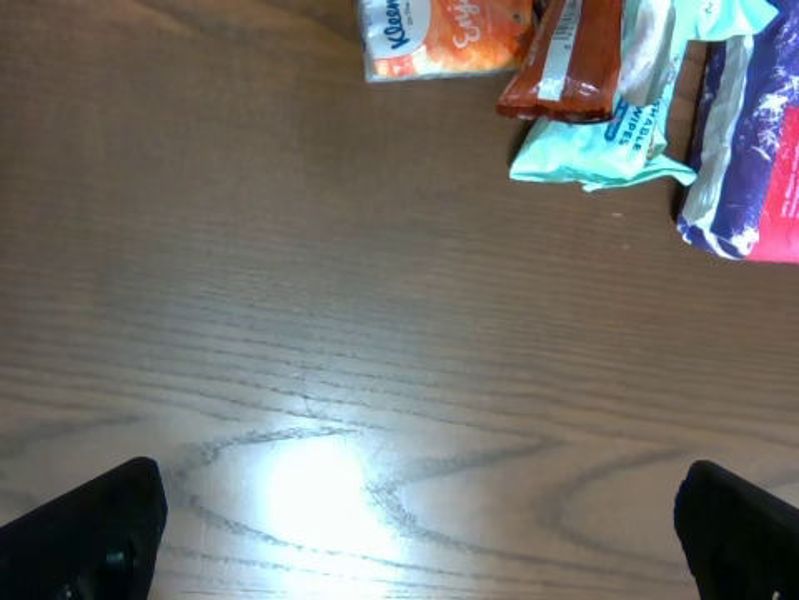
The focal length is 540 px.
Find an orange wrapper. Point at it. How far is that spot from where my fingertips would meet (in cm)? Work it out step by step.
Where the fingertips would meet: pixel (412, 492), depth ≈ 9.5 cm
Orange wrapper: pixel (433, 39), depth ≈ 22.1 cm
Ahead = object depth − fingertip depth = 22.1 − 9.5 = 12.6 cm
Right of the fingertips ≈ 0.8 cm
Down from the fingertips ≈ -14.1 cm
Total distance = √(ahead² + right² + down²) = √(12.6² + 0.8² + (-14.1)²) = 18.9 cm
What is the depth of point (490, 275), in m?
0.279
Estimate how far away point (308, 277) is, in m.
0.266
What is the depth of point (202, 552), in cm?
28.7
